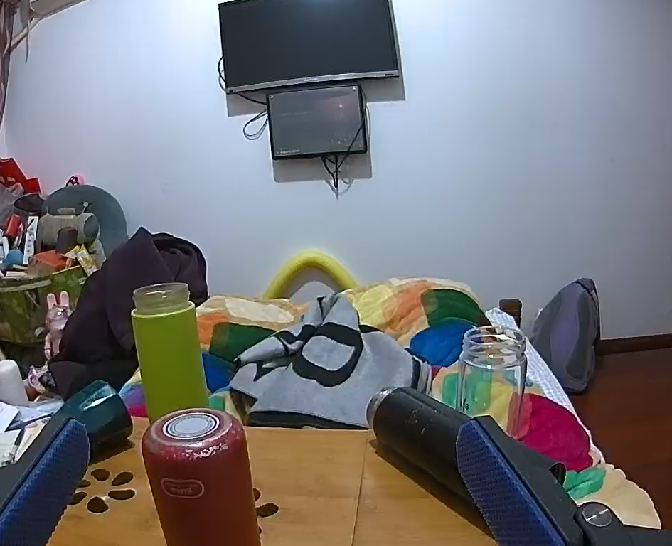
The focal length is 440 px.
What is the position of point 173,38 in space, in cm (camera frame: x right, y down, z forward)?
(-72.0, -112.9, 176.5)

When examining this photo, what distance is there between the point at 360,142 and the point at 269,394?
1.365 metres

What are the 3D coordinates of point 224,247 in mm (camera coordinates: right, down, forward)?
(-510, -122, 1976)

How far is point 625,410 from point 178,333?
183.5 centimetres

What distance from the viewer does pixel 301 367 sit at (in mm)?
672

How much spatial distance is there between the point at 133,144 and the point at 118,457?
1.851 m

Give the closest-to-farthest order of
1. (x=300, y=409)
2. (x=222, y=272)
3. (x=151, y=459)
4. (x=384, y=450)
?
(x=151, y=459) < (x=384, y=450) < (x=300, y=409) < (x=222, y=272)

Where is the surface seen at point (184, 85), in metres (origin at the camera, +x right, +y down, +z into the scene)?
(-0.669, -0.878, 1.816)

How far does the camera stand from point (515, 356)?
1.231ft

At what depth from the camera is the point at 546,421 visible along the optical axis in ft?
1.938

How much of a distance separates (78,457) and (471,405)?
0.361 meters

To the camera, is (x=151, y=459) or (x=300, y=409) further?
(x=300, y=409)

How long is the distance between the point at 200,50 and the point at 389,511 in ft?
6.578

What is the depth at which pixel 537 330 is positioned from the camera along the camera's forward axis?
181.6 cm

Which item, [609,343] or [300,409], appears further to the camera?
[609,343]

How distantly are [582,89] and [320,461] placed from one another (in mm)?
2018

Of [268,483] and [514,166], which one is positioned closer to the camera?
[268,483]

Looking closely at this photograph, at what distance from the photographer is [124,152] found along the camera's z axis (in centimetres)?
190.1

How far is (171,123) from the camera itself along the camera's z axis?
185.9 cm

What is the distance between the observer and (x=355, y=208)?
1897 mm

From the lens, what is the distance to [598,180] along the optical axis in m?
1.763

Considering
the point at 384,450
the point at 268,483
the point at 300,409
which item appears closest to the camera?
the point at 268,483

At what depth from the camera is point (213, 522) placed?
0.683 ft
